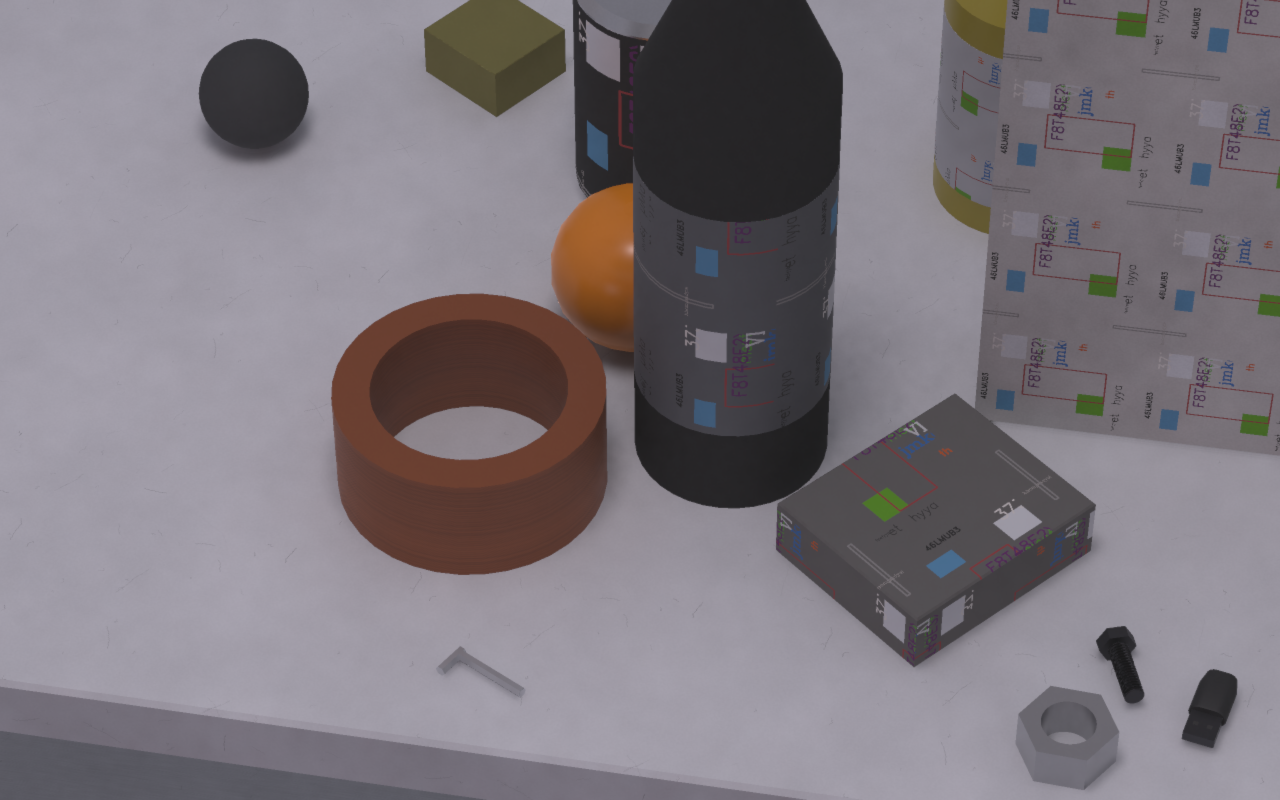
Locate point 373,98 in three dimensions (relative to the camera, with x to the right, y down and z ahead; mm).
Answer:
(-114, -129, 1724)

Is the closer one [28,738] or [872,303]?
[872,303]

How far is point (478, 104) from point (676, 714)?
351mm

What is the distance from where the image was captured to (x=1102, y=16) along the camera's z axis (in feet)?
4.701

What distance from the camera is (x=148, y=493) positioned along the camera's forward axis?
5.115 feet

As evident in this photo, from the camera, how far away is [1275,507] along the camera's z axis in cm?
155.2

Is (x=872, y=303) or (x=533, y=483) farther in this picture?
(x=872, y=303)

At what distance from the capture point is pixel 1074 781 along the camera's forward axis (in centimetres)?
145.1

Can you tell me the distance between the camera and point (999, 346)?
5.104ft

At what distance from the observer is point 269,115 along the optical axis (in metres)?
1.672

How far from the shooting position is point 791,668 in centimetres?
149.5

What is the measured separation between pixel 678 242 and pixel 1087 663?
22.1 centimetres

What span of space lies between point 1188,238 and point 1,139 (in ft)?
1.710

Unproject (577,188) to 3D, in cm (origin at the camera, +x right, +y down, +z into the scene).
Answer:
(-2.6, -8.9, 168.3)

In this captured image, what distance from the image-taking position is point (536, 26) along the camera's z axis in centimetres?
172.0

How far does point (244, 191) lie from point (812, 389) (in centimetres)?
29.1

